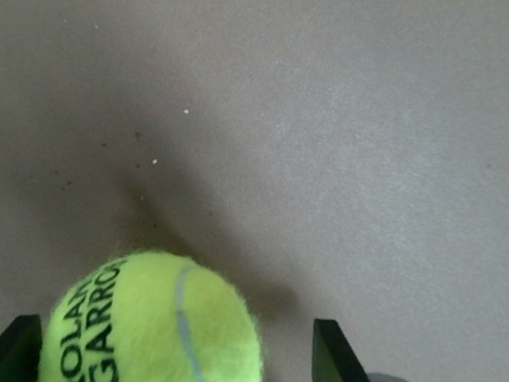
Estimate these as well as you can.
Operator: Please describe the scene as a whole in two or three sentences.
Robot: A tennis ball with printed lettering and a curved seam rests on a plain surface, near the lower left of the view. Dark gripper fingers appear on either side along the bottom edge. A few small specks are scattered over the otherwise bare surface.
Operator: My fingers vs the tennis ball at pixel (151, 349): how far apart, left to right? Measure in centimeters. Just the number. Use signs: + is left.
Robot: 0.4
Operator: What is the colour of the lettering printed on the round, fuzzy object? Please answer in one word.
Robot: Black
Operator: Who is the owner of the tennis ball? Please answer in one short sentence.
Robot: The photo does not show who owns the tennis ball, so I cannot tell.
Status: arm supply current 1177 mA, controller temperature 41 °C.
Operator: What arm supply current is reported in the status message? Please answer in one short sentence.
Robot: The reported arm supply current is 1177 mA.
